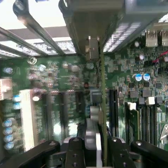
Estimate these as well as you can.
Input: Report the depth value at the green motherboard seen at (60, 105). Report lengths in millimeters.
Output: about 169 millimeters
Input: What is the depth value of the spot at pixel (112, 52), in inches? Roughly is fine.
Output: about 6 inches
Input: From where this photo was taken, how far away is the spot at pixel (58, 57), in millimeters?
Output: about 169 millimeters
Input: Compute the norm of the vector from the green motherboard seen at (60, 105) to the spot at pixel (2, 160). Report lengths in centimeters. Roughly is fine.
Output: about 9 centimeters
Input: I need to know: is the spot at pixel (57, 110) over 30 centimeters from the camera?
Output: nope
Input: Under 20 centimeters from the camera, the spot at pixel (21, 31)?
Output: yep
